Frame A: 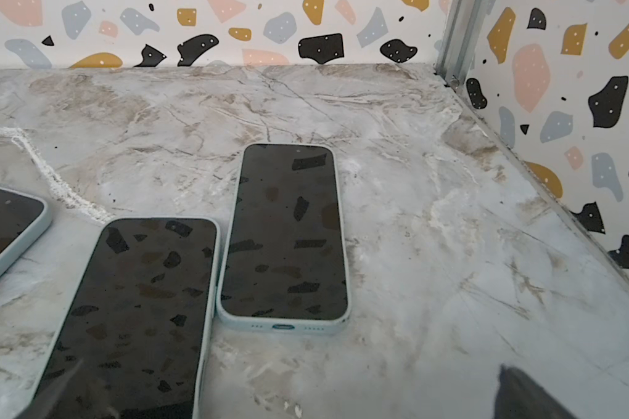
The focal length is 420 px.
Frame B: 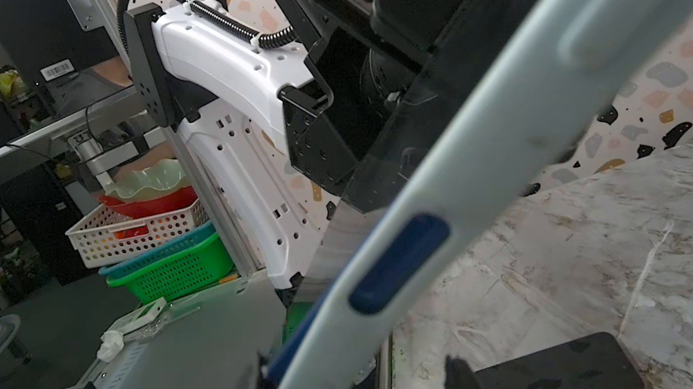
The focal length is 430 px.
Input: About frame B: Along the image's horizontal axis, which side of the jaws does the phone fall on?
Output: right
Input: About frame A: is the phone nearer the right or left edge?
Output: left
